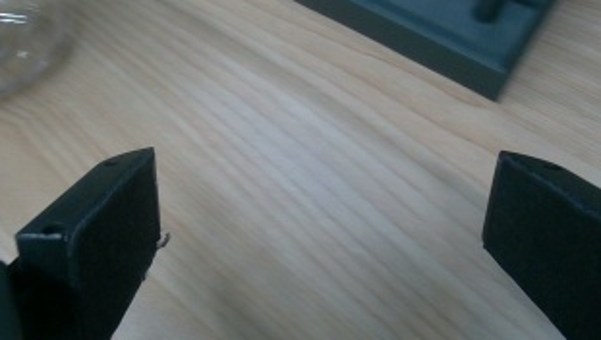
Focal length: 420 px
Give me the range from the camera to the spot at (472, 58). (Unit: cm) ~14.8 cm
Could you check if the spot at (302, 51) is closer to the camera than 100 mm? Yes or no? no
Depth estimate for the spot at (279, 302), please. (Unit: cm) ~11.8 cm
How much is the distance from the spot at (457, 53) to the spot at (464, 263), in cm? ~7.4 cm
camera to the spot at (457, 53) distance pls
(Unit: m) ~0.150 m
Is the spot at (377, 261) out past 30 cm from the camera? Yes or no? no
